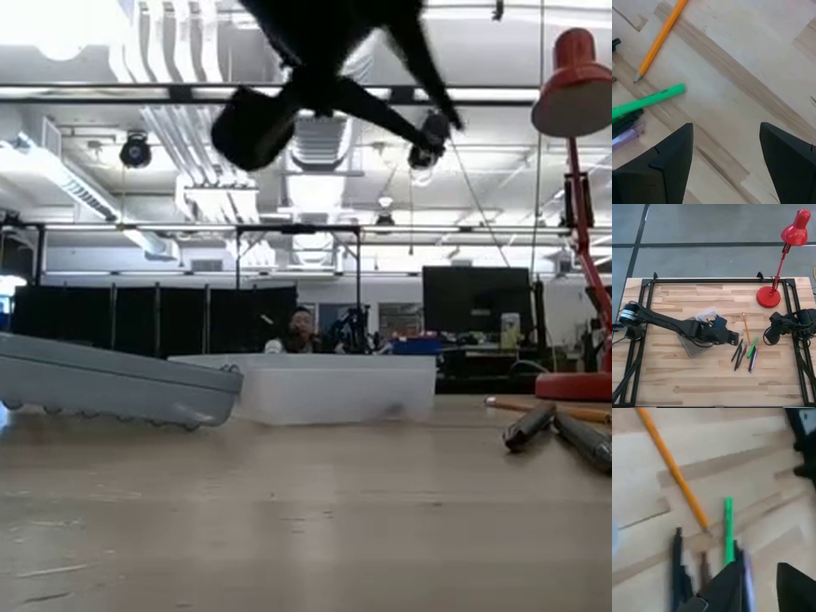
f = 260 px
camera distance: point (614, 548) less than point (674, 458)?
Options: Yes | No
Yes
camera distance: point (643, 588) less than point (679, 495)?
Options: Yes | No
Yes
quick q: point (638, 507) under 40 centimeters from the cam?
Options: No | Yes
Yes
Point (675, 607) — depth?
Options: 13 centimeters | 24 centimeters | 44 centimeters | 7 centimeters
24 centimeters
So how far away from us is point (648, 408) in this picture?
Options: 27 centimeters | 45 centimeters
27 centimeters
